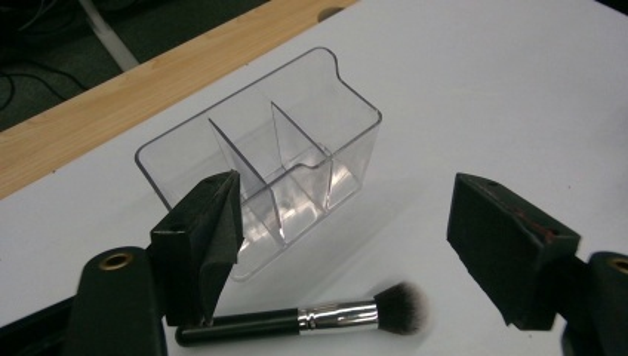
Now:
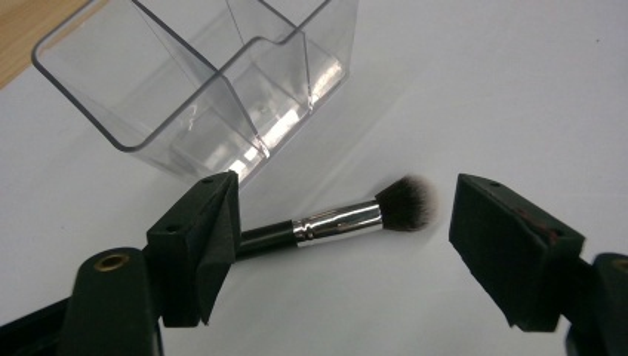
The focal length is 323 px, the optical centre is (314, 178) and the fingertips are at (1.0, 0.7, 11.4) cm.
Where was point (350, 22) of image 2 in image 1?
[367, 152]
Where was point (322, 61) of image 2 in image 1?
[341, 177]
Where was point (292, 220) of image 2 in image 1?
[298, 308]
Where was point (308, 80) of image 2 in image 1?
[329, 190]
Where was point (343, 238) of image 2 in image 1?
[342, 332]
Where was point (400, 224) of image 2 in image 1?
[394, 326]
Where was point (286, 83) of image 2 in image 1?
[311, 192]
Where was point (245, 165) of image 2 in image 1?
[263, 252]
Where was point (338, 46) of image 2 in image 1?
[356, 167]
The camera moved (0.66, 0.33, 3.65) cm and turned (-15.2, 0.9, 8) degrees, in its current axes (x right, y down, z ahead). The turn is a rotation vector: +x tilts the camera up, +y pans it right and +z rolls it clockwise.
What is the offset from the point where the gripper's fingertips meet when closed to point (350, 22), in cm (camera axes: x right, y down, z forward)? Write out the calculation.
In image 1: (367, 152)
Lens distortion: small
With the camera's turn undone = (367, 152) rotated by (15.2, -0.9, -8) degrees = (354, 55)
Disparity in y = 55 - 22 = 33 px
Pixels from centre = 55 - 178 = -123 px
Depth = (focal length * move down - pixels from centre * move ahead) / disparity = (323 * 0.33 - (-123) * 3.65) / 33 = (106.59 - (-448.95)) / 33 = 555.54 / 33 = 16.8 cm
Right of the camera = (x - centre x) * depth / focal length = (350 - 314) * 16.8 / 323 = 1.9 cm
Down from the camera = (y - centre y) * depth / focal length = (22 - 178) * 16.8 / 323 = -8.1 cm
From the fingertips = (right, down, depth) - fingertips = (1.9, -8.1, 16.8) - (1.0, 0.7, 11.4) = (0.9, -8.8, 5.4) cm
Between the fingers? no
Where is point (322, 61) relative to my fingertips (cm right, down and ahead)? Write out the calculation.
In image 1: (341, 177)
Lens distortion: small
With the camera's turn undone = (341, 177) rotated by (15.2, -0.9, -8) degrees = (330, 86)
Disparity in y = 86 - 61 = 25 px
Pixels from centre = 86 - 178 = -92 px
Depth = (focal length * move down - pixels from centre * move ahead) / disparity = (323 * 0.33 - (-92) * 3.65) / 25 = (106.59 - (-335.8)) / 25 = 442.39 / 25 = 17.7 cm
Right of the camera = (x - centre x) * depth / focal length = (322 - 314) * 17.7 / 323 = 0.4 cm
Down from the camera = (y - centre y) * depth / focal length = (61 - 178) * 17.7 / 323 = -6.4 cm
From the fingertips = (right, down, depth) - fingertips = (0.4, -6.4, 17.7) - (1.0, 0.7, 11.4) = (-0.6, -7.1, 6.3) cm
Between the fingers? no
